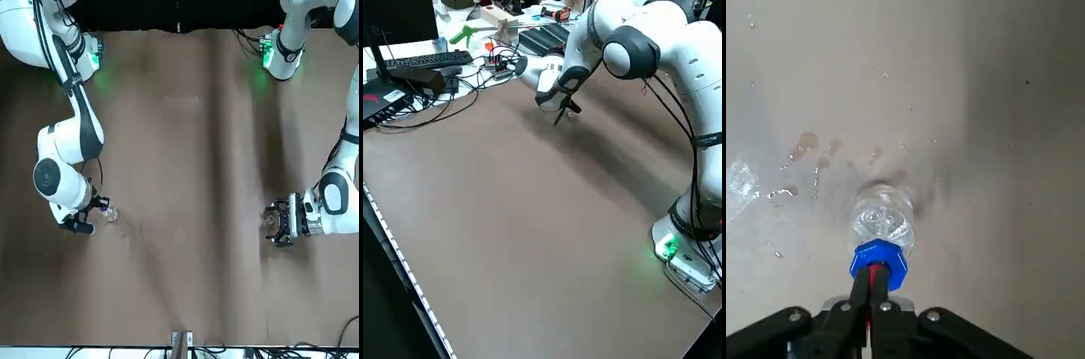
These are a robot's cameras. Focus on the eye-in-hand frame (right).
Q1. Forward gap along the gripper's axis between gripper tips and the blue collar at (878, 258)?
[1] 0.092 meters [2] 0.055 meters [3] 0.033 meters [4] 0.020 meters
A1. 4

